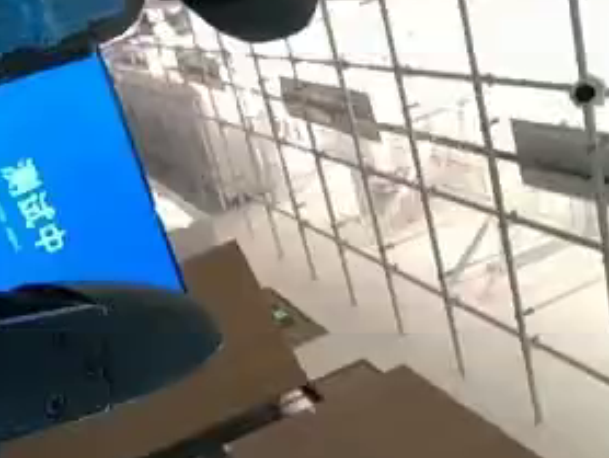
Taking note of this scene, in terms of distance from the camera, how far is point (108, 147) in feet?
3.928

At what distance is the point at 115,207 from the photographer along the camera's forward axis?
48.17 inches

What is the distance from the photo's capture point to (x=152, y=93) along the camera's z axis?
5.944 m

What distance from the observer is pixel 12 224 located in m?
1.163
